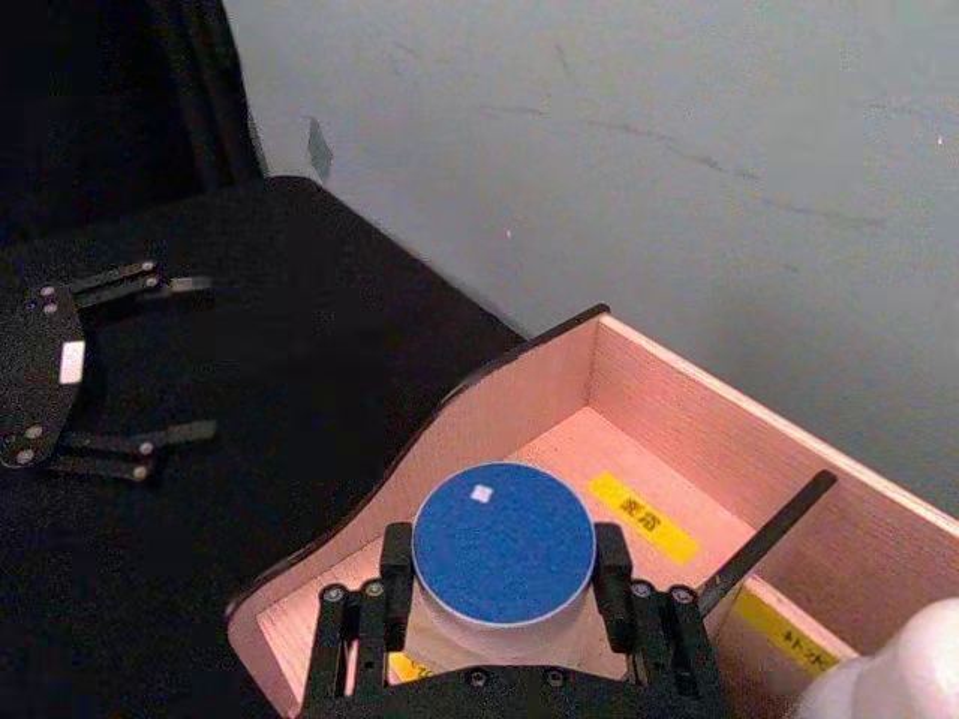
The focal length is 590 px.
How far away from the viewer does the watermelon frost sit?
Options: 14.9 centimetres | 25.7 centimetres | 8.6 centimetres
14.9 centimetres
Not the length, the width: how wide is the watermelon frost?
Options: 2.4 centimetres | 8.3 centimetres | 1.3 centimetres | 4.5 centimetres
4.5 centimetres
